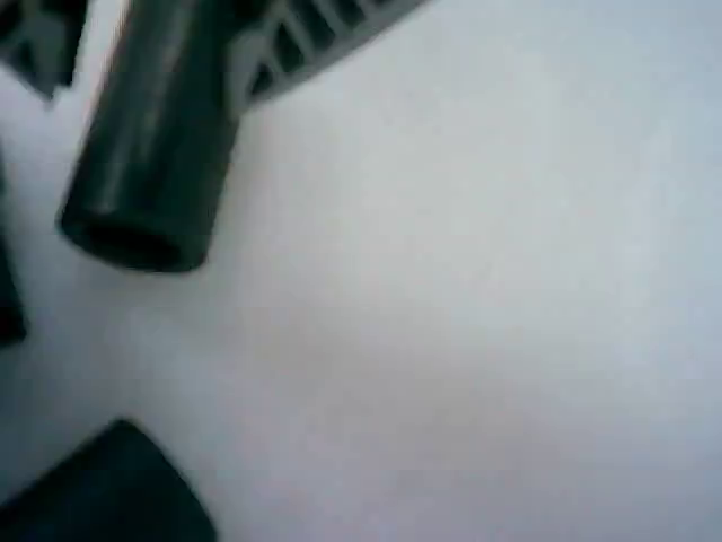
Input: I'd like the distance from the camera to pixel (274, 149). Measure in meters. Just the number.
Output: 0.160
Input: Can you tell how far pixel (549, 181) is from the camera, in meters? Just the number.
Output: 0.158
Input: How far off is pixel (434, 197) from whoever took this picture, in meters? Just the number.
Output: 0.161
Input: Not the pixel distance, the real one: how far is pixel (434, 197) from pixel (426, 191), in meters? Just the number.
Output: 0.003
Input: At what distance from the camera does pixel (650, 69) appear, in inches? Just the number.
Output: 5.8
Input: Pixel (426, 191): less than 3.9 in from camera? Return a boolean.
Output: false
